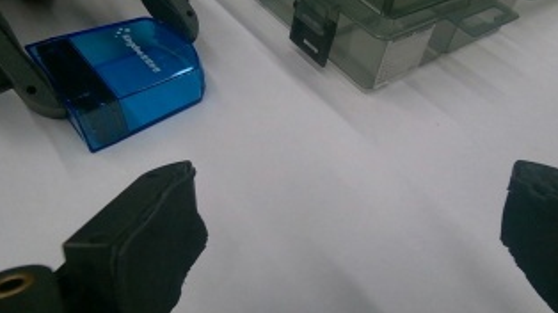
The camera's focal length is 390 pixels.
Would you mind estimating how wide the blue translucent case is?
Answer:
2.3 in
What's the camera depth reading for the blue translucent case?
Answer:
6.3 in
